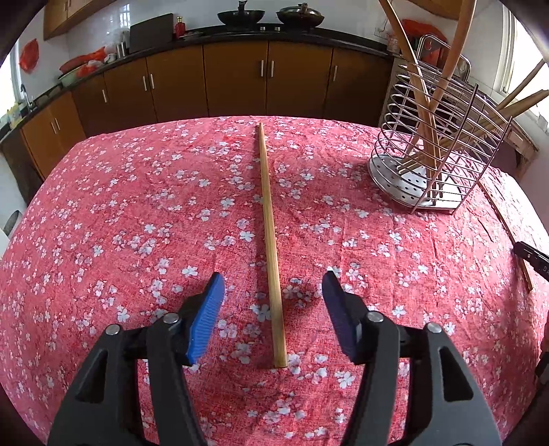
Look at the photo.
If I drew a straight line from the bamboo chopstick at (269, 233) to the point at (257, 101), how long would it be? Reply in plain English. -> It comes to 125.3 cm.
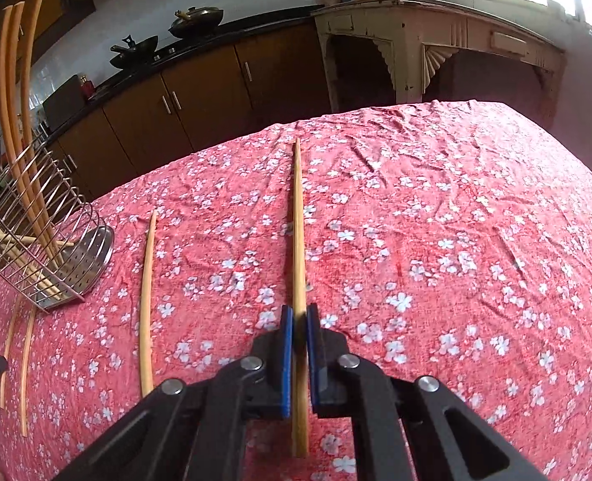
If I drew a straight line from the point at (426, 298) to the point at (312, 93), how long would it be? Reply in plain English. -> It comes to 131.0 cm.
